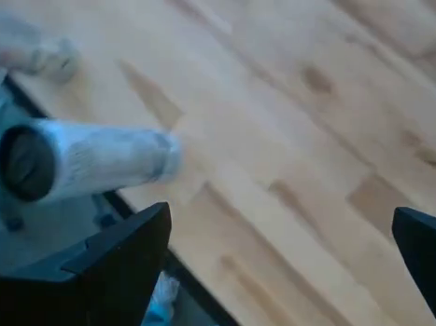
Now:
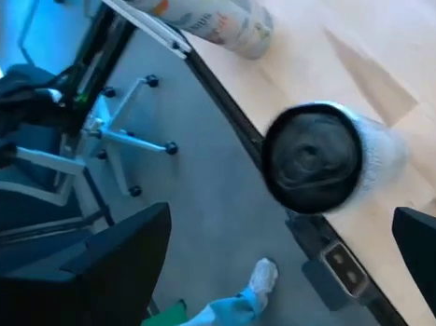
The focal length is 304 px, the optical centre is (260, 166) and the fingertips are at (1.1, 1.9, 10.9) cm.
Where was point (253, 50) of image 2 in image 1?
[57, 76]
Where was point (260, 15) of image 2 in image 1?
[55, 47]
